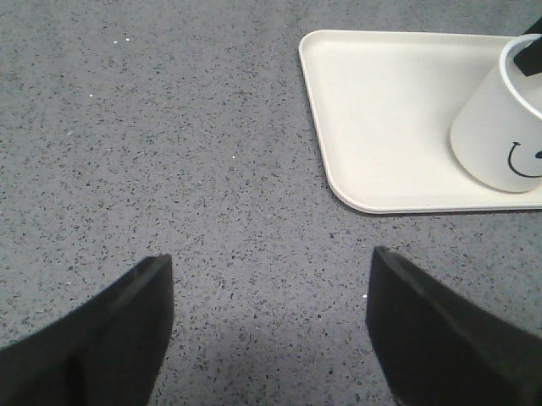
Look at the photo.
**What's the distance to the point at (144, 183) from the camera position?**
Approximately 30.9 cm.

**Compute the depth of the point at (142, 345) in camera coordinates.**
9.0 cm.

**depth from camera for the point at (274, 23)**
Approximately 44.8 cm.

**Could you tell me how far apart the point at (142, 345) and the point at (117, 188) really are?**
Somewhere around 23.3 cm.

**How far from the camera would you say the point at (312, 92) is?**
It's roughly 37.0 cm from the lens.

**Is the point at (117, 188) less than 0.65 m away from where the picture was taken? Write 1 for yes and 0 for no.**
1

